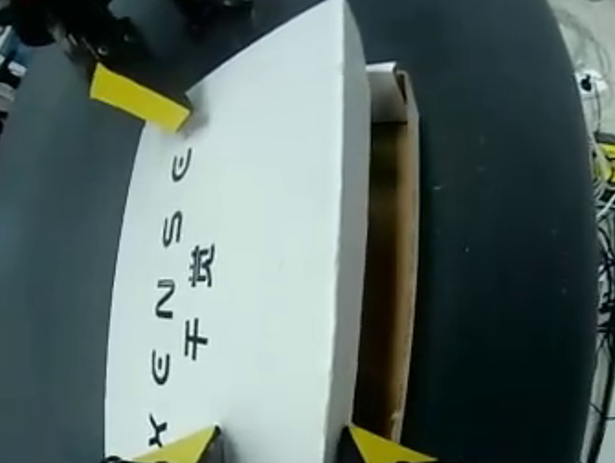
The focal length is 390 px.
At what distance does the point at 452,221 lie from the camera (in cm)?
16.2

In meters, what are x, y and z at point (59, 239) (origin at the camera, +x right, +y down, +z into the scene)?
(-0.224, 0.000, 0.301)

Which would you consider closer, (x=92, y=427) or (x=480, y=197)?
(x=480, y=197)

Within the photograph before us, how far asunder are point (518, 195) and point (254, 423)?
0.459 feet

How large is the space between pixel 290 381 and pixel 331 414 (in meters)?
0.014

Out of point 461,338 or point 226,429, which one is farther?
point 461,338

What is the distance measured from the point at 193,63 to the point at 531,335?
0.928 feet

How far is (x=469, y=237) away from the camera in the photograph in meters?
0.157

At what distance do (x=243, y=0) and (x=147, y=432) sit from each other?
18.5cm

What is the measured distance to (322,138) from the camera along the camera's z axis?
0.368 feet

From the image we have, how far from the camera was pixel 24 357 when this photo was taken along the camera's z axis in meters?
0.295

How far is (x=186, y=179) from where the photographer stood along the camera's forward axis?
0.488 ft

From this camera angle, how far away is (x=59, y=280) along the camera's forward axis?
28.6 cm

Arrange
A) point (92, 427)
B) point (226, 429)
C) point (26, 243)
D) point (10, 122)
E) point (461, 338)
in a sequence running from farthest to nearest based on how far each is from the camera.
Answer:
point (10, 122) → point (26, 243) → point (92, 427) → point (461, 338) → point (226, 429)

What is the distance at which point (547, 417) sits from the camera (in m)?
0.122

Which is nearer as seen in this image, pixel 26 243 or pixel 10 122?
pixel 26 243

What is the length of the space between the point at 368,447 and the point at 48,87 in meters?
0.566

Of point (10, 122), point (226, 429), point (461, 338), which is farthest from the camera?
point (10, 122)

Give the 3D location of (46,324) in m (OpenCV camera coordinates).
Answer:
(-0.235, 0.075, 0.284)

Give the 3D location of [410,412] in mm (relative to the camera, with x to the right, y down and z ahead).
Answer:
(45, 75, 147)

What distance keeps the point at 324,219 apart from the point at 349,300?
23 mm

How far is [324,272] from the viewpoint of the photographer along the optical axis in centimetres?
10.2

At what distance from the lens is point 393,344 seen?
5.36 inches
